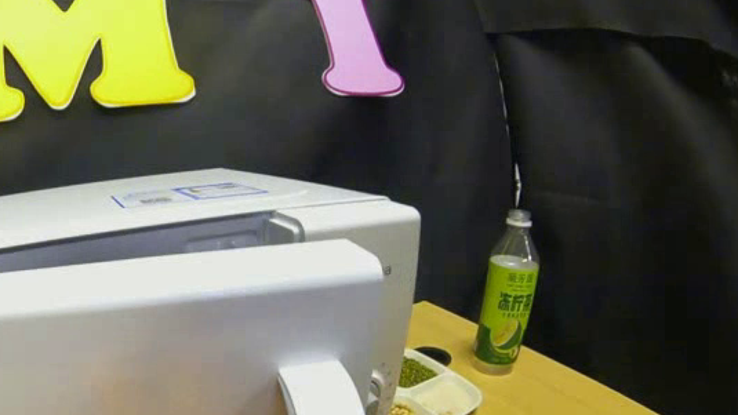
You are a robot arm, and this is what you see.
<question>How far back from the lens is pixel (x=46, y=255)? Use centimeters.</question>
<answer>~12.4 centimeters</answer>
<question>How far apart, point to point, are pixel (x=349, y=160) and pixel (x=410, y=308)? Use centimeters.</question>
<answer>~53.5 centimeters</answer>
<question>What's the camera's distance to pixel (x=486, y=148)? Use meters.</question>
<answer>~0.944 meters</answer>
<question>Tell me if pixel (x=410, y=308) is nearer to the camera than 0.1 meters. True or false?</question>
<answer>false</answer>
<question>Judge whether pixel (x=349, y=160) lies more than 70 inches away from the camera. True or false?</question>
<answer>false</answer>
